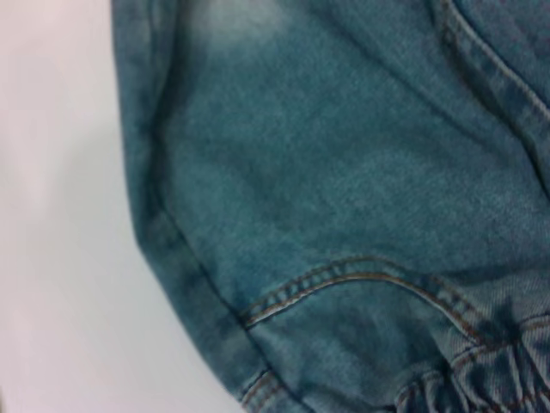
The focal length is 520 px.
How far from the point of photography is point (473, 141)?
0.26 metres

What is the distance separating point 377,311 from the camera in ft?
0.89

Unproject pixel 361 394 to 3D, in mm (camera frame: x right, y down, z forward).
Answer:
(41, 96, 270)

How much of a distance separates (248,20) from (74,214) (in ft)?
0.51

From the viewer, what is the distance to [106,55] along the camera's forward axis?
12.70 inches

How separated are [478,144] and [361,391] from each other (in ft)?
0.46

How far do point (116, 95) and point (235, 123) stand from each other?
77mm

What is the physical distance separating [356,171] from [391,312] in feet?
0.25

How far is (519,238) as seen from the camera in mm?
252

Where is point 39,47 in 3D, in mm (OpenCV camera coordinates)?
(-158, -104, 343)

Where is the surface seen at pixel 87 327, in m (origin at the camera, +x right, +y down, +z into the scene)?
(-0.112, 0.069, 0.302)

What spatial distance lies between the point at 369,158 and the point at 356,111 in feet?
0.09

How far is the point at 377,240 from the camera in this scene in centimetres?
27.2

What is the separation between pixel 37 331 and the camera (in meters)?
0.31

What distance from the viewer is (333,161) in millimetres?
279

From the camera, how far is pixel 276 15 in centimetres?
29.4

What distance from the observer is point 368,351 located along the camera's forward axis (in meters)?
0.27

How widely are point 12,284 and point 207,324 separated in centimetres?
12.9
